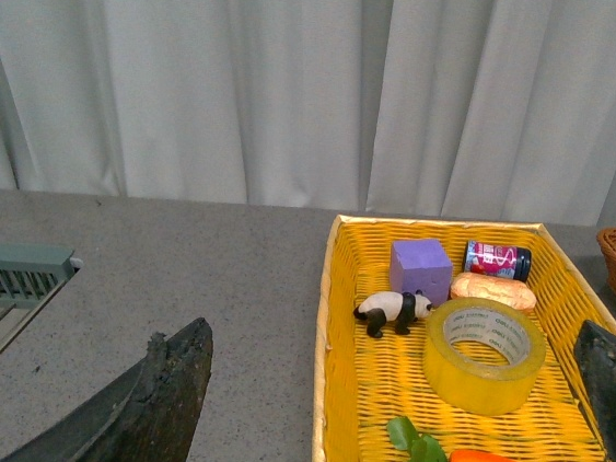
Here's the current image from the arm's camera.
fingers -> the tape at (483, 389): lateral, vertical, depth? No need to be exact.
Right 4 inches; down 9 inches; forward 8 inches.
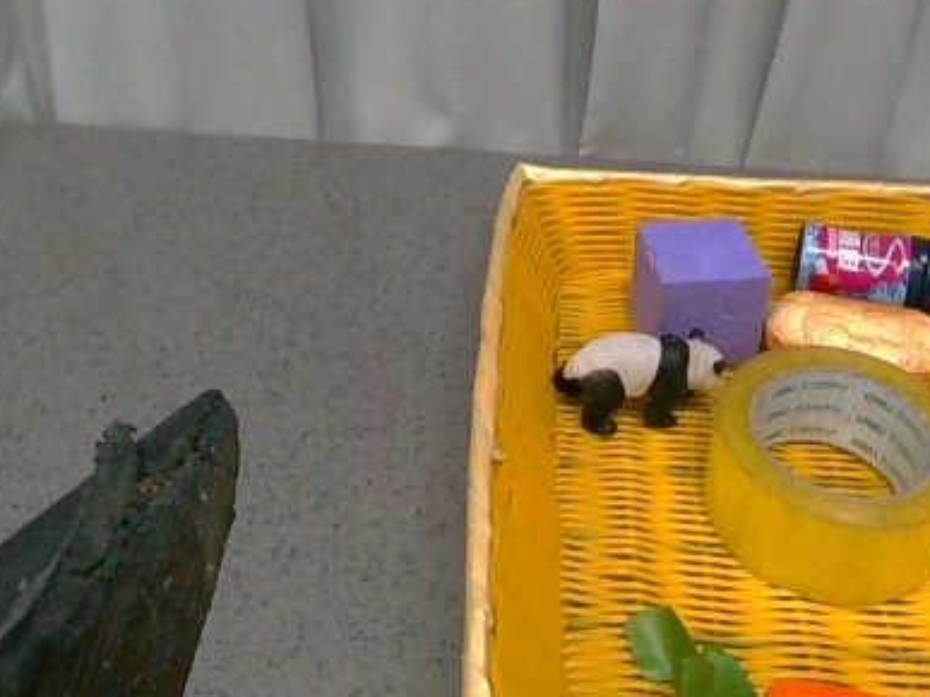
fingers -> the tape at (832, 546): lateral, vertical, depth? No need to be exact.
Right 4 inches; down 9 inches; forward 8 inches.
